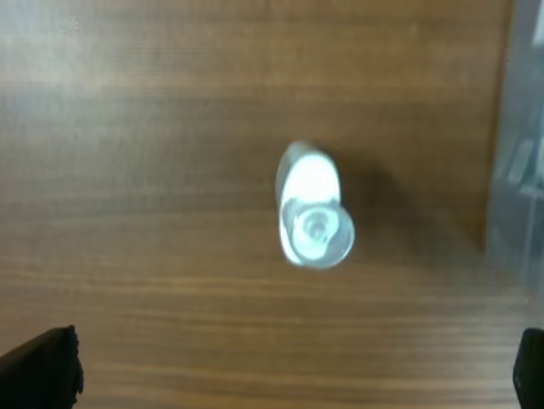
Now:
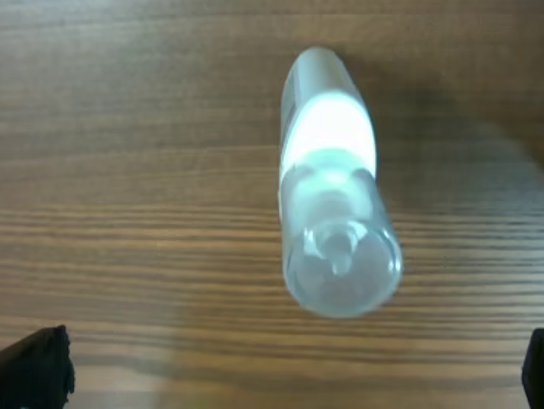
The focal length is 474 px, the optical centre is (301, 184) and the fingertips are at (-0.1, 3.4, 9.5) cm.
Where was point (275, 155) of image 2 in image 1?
[272, 210]
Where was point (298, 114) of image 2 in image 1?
[292, 168]
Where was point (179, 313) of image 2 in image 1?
[185, 354]
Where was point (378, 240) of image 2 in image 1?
[345, 227]
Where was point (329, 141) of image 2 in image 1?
[311, 187]
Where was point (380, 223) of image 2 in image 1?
[346, 218]
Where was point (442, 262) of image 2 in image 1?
[398, 307]
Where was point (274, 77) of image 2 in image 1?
[270, 162]
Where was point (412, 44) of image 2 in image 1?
[365, 140]
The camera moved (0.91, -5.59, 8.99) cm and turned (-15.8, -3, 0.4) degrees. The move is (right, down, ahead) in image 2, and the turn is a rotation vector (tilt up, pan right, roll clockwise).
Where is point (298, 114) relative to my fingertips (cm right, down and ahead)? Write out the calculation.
In image 1: (292, 168)
Lens distortion: small
Corrected for the turn = (292, 168) rotated by (15.8, 3, -0.4) degrees = (317, 32)
Parallax in y = 32 - 114 = -82 px
Pixels from centre = 32 - 184 = -152 px
Depth = (focal length * move down - pixels from centre * move ahead) / parallax = (474 * (-5.59) - (-152) * 8.99) / (-82) = (-2649.66 - (-1366.48)) / (-82) = -1283.18 / (-82) = 15.6 cm
Right of the camera = (x - centre x) * depth / focal length = (298 - 301) * 15.6 / 474 = -0.1 cm
Down from the camera = (y - centre y) * depth / focal length = (114 - 184) * 15.6 / 474 = -2.3 cm
From the fingertips = (right, down, depth) - fingertips = (-0.1, -2.3, 15.6) - (-0.1, 3.4, 9.5) = (0.0, -5.7, 6.1) cm
Would the fingertips close on that exact spot? no
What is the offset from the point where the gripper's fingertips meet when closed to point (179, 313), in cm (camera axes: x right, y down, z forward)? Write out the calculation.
In image 1: (185, 354)
Lens distortion: small
Corrected for the turn = (185, 354) rotated by (15.8, 3, -0.4) degrees = (218, 216)
Parallax in y = 216 - 313 = -97 px
Pixels from centre = 216 - 184 = 32 px
Depth = (focal length * move down - pixels from centre * move ahead) / parallax = (474 * (-5.59) - 32 * 8.99) / (-97) = (-2649.66 - 287.68) / (-97) = -2937.34 / (-97) = 30.3 cm
Right of the camera = (x - centre x) * depth / focal length = (179 - 301) * 30.3 / 474 = -7.8 cm
Down from the camera = (y - centre y) * depth / focal length = (313 - 184) * 30.3 / 474 = 8.2 cm
From the fingertips = (right, down, depth) - fingertips = (-7.8, 8.2, 30.3) - (-0.1, 3.4, 9.5) = (-7.7, 4.8, 20.8) cm
Would the fingertips close on that exact spot? no
